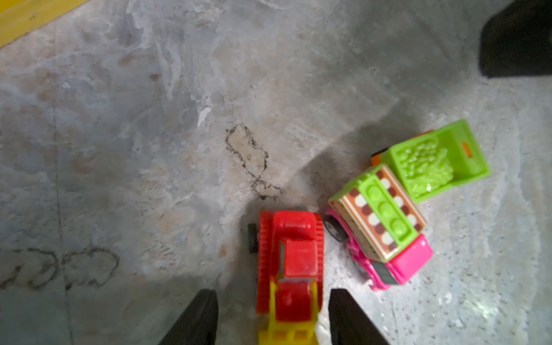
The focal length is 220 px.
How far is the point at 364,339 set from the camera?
0.216ft

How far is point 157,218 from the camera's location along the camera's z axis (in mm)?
106

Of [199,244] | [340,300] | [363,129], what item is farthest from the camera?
[363,129]

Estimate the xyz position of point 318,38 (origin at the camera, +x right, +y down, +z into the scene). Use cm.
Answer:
(2.6, -7.6, 13.5)

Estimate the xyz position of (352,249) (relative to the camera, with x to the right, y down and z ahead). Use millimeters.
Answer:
(36, 35, 106)

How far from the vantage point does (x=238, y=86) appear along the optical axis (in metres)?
0.123

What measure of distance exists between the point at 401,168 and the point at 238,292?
0.091 m

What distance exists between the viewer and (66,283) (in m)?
0.097

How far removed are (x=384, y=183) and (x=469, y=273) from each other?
8.4 centimetres

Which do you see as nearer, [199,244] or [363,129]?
[199,244]

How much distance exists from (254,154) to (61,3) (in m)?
0.124

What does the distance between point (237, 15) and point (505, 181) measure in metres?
0.185

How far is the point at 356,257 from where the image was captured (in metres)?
0.105

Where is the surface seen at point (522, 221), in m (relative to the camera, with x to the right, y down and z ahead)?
(0.144, 0.027, 0.131)

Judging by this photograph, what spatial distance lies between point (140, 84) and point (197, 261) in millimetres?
91

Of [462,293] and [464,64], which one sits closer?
[462,293]

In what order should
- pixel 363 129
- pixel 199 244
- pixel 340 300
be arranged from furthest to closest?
pixel 363 129, pixel 199 244, pixel 340 300

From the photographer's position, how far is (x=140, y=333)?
9.7cm

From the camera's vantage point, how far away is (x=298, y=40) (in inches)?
5.24

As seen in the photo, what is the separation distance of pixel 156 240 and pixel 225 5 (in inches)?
5.06

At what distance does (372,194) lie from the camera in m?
0.088

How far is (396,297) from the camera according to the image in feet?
0.374

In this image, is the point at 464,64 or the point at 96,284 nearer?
the point at 96,284
